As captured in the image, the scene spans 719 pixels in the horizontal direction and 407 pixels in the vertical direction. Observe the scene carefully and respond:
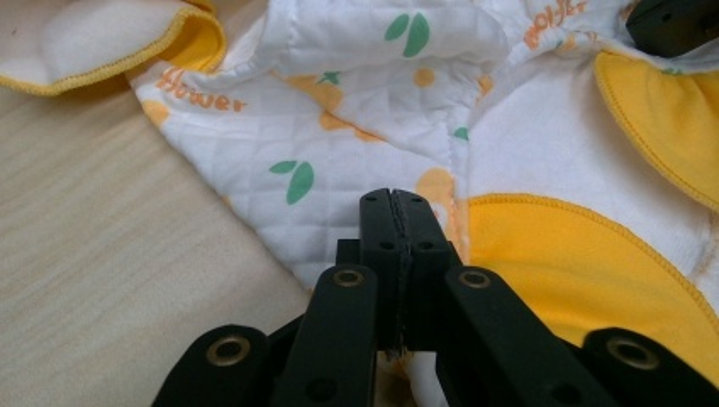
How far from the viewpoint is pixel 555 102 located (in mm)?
138

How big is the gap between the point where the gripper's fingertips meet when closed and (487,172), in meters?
0.040

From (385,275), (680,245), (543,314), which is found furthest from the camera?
(680,245)

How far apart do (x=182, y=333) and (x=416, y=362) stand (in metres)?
0.064

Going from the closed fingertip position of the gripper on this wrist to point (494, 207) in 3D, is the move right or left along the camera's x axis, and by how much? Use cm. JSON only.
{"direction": "right", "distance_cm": 3.2}

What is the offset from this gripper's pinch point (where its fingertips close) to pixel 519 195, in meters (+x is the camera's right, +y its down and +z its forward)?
(0.043, -0.010, 0.007)

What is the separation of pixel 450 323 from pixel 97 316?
0.312 feet

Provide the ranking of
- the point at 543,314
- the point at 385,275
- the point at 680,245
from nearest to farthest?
the point at 385,275
the point at 543,314
the point at 680,245

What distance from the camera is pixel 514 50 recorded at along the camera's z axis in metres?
0.119

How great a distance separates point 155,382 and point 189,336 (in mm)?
13

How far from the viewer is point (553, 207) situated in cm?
11.8

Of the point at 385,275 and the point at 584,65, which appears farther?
the point at 584,65

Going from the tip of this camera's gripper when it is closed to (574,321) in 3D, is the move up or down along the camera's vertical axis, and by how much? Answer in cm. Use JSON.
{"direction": "down", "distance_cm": 2.5}

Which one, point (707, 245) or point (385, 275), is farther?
point (707, 245)

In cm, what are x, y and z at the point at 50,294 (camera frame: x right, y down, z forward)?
(-8.6, 2.5, 10.2)

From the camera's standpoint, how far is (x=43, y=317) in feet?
0.325

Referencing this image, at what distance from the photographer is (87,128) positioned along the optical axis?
0.122 m

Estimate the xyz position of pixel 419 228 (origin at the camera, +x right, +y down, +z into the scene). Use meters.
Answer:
(0.014, 0.006, 0.084)

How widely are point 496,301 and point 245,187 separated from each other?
0.260ft

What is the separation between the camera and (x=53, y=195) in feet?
0.368

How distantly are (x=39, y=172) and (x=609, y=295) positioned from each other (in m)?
0.175

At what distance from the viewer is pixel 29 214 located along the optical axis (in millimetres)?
109

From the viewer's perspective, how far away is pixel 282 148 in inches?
4.03

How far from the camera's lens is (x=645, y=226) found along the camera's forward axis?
0.124 metres

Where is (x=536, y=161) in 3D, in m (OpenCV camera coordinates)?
(0.062, -0.015, 0.129)

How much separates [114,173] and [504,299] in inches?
4.68

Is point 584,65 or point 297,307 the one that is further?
point 584,65
